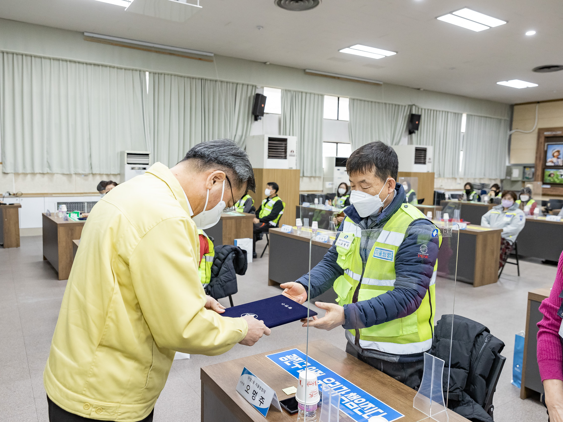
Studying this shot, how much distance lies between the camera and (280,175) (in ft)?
31.0

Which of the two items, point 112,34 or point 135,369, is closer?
point 135,369

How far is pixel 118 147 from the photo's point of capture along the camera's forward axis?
27.3ft

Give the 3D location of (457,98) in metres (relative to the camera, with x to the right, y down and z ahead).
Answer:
(5.66, -3.63, 13.37)

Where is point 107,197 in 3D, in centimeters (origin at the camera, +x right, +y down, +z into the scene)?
(-47, -4, 111)

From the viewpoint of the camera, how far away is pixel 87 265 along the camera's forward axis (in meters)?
1.05

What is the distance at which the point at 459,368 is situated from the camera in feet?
5.21

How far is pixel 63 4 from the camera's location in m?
6.38

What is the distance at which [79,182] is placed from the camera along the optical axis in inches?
321

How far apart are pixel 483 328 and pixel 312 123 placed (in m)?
9.41

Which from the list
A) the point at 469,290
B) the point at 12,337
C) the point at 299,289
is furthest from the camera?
the point at 469,290

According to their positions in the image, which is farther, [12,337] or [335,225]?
[335,225]

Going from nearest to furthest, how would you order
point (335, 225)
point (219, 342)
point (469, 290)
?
point (219, 342) → point (335, 225) → point (469, 290)

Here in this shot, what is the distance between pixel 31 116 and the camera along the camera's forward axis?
24.6 feet

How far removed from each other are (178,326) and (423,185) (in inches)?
457

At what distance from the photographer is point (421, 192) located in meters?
11.7

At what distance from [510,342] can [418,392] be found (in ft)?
9.41

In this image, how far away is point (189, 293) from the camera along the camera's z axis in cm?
101

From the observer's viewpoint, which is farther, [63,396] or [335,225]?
[335,225]

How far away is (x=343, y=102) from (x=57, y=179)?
7397 mm

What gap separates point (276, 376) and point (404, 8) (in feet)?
20.8

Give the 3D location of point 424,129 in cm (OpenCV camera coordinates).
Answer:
(439, -250, 1271)

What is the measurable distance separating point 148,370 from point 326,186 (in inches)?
399
